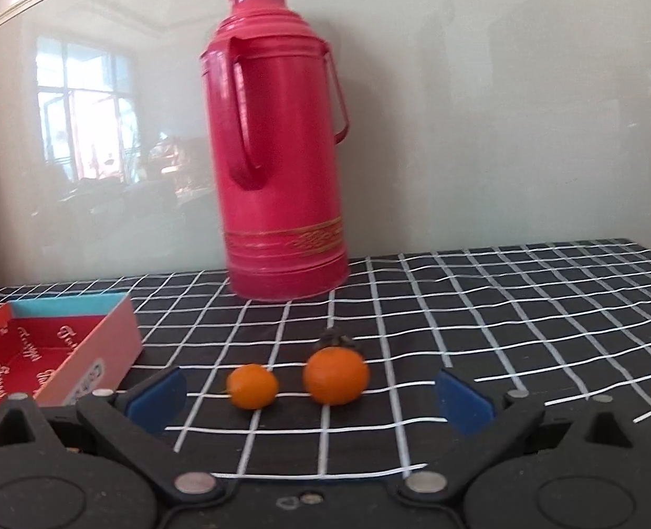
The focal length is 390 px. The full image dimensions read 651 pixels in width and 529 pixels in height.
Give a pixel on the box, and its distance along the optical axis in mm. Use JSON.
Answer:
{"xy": [23, 358], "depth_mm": 301}

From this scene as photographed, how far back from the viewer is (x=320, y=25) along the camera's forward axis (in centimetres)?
45.7

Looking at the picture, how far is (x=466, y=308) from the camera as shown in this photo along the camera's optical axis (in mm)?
355

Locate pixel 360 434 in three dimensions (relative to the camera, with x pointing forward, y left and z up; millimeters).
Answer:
(214, -21, -99)

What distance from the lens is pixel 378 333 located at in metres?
0.327

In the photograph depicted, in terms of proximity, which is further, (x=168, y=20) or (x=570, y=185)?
(x=570, y=185)

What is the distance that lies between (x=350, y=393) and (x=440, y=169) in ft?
1.235

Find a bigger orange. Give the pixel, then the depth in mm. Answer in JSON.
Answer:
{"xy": [335, 377], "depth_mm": 232}

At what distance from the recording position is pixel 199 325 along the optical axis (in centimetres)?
37.2

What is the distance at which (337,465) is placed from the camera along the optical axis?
0.191 m

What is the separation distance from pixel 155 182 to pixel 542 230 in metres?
0.581

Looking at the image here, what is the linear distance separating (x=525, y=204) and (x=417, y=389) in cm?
39.6

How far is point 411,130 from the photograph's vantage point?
496mm

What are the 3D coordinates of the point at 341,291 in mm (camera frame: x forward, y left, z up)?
(421, -17, -29)

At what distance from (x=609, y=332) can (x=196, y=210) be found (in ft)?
1.719

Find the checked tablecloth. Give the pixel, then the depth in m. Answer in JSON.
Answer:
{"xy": [532, 321], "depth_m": 0.314}

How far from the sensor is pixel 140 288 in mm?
487

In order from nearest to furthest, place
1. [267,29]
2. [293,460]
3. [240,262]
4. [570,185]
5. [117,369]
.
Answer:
[293,460]
[117,369]
[267,29]
[240,262]
[570,185]

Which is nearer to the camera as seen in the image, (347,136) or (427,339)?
(427,339)

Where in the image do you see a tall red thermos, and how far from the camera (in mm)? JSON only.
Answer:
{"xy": [277, 154], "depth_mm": 370}

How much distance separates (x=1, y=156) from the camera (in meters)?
0.505
